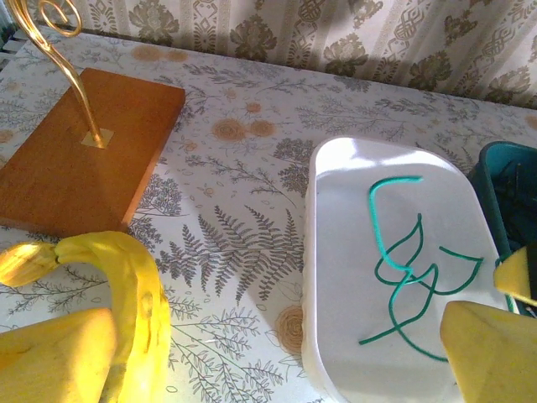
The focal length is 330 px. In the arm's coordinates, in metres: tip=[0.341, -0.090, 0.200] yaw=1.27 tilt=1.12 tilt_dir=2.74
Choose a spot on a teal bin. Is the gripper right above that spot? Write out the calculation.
Teal bin: at (502, 178)
Going straight down, the gripper lands at: (229, 400)
Gap right in the image: about 0.315 m
Gap up in the image: about 0.233 m
Image right, in the arm's axes = (cos(yaw), sin(yaw)) = (cos(1.27), sin(1.27)) = (0.296, 0.955)
Image up, in the arm's axes = (-sin(yaw), cos(yaw)) = (-0.955, 0.296)
Move = gap right * image right + gap up * image up = 0.315 * (0.296, 0.955) + 0.233 * (-0.955, 0.296) = (-0.129, 0.370) m
New position = tip + move = (0.341, -0.090) + (-0.129, 0.370) = (0.212, 0.280) m
Distance to move = sqrt((-0.129)^2 + 0.370^2) = 0.392 m
Lined up (within 0.02 m)? 0.392 >= 0.02, so no
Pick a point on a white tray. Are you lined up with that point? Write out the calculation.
White tray: at (346, 301)
Going straight down, the gripper lands at: (229, 400)
Gap right in the image: about 0.100 m
Gap up in the image: about 0.077 m
Image right, in the arm's axes = (cos(yaw), sin(yaw)) = (cos(1.27), sin(1.27)) = (0.296, 0.955)
Image up, in the arm's axes = (-sin(yaw), cos(yaw)) = (-0.955, 0.296)
Move = gap right * image right + gap up * image up = 0.100 * (0.296, 0.955) + 0.077 * (-0.955, 0.296) = (-0.044, 0.118) m
New position = tip + move = (0.341, -0.090) + (-0.044, 0.118) = (0.297, 0.028) m
Distance to move = sqrt((-0.044)^2 + 0.118^2) = 0.126 m
Lined up (within 0.02 m)? 0.126 >= 0.02, so no
